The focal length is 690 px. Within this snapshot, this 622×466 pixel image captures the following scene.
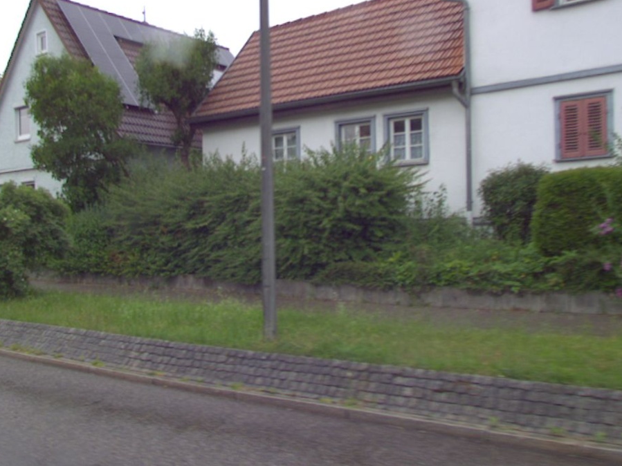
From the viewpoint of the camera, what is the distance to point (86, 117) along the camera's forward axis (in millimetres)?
15790

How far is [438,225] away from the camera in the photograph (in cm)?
1174

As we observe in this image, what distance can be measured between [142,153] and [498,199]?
8928 millimetres

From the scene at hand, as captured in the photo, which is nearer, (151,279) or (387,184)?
(387,184)

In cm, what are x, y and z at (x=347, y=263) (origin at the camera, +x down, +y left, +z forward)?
(52, -61, 1196)

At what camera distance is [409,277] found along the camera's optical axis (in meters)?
10.6

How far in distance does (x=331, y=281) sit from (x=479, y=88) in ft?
15.9

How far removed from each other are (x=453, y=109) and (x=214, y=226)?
513cm

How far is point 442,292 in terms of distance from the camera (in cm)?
1023

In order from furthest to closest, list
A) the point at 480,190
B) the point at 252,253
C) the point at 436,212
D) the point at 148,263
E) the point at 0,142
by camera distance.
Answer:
the point at 0,142 > the point at 148,263 > the point at 480,190 > the point at 252,253 > the point at 436,212

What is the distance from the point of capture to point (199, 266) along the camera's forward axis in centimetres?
1342

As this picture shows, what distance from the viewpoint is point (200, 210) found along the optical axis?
13453 millimetres

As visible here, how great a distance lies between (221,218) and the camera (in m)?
13.0

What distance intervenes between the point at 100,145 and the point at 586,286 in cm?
1157

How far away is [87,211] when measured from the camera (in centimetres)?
1736

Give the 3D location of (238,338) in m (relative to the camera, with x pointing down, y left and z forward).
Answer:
(1.12, 0.80, 7.49)

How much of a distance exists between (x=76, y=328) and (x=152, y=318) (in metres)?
1.03

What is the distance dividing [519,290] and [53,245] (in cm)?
776

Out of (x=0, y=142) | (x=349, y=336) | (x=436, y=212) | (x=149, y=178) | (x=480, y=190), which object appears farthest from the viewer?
(x=0, y=142)

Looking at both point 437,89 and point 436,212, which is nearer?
point 436,212

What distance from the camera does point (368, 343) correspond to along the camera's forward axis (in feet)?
22.6

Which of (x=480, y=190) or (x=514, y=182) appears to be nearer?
(x=514, y=182)

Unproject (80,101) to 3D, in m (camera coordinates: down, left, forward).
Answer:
(-2.93, 5.29, 15.40)
